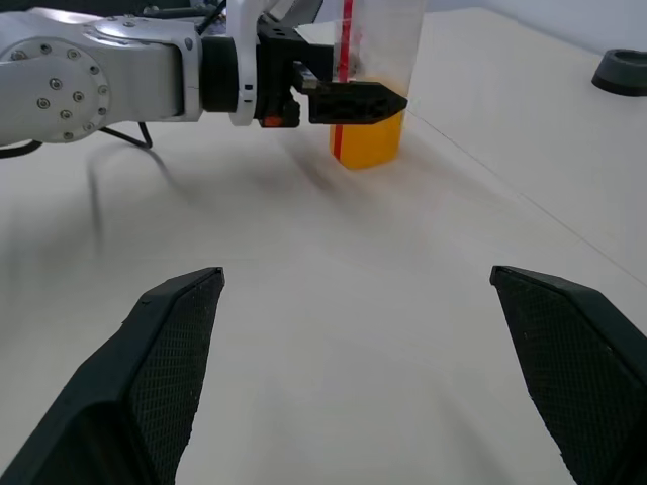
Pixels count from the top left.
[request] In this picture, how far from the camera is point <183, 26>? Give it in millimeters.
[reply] 263 mm
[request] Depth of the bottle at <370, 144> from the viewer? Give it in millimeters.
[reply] 343 mm
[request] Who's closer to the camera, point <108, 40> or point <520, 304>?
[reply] Point <520, 304>
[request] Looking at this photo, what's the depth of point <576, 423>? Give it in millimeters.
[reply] 70 mm
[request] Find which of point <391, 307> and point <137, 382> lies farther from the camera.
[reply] Point <391, 307>
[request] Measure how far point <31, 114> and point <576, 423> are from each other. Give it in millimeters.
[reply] 278 mm
